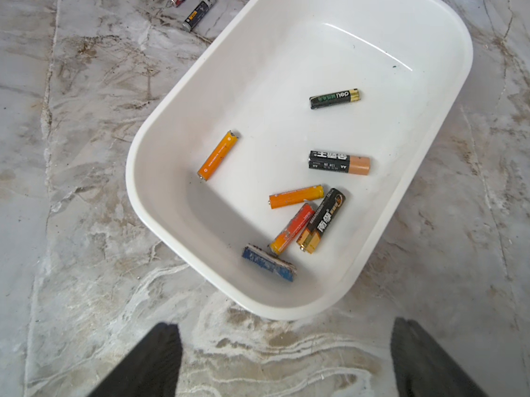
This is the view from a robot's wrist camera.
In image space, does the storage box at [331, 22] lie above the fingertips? yes
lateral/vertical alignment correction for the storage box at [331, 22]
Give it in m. right by 0.04 metres and up by 0.06 metres
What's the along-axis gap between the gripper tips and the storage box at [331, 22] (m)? 0.27 metres
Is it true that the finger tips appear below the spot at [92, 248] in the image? yes
